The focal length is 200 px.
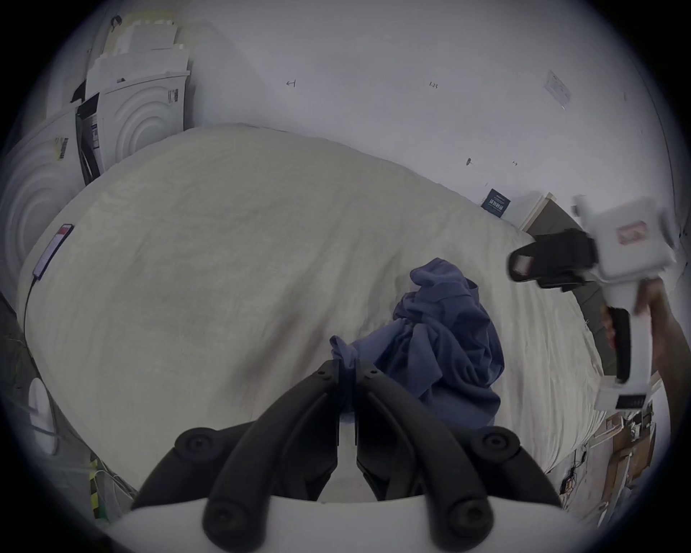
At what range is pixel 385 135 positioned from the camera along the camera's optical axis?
84.0cm

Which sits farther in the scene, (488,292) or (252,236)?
(488,292)

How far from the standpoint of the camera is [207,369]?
16.1 cm

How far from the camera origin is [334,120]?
0.809 meters

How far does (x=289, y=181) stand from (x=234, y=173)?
0.140 meters

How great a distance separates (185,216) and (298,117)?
873 mm

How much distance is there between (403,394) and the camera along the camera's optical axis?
75 millimetres

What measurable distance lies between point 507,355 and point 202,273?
19.78 inches

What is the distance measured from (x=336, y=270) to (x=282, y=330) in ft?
0.383

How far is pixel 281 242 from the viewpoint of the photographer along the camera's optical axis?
0.296 metres

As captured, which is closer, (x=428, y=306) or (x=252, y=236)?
(x=428, y=306)

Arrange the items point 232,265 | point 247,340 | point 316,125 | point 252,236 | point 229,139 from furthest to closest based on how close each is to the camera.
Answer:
point 316,125, point 229,139, point 252,236, point 232,265, point 247,340

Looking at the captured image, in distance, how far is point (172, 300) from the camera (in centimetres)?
18.9

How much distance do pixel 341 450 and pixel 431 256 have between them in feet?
1.175

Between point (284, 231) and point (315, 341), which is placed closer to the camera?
point (315, 341)

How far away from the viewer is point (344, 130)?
0.841m

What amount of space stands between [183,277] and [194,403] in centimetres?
15.6

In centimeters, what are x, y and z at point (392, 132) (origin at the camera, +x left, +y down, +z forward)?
(-22.6, -70.5, 82.3)

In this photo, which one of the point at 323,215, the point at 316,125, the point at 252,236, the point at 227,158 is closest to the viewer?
the point at 252,236

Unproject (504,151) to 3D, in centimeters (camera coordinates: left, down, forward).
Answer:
(-86.0, -68.5, 74.9)

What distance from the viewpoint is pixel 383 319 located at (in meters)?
0.259

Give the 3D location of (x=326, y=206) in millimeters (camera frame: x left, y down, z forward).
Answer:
(39, -143, 395)

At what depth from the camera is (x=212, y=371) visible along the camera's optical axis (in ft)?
0.530
